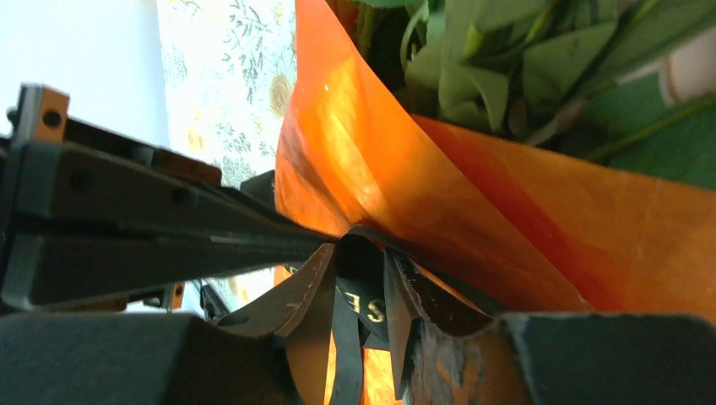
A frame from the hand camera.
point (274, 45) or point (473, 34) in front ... Point (473, 34)
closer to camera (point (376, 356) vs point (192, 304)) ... Point (376, 356)
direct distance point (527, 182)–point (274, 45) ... 287mm
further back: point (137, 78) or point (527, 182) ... Point (137, 78)
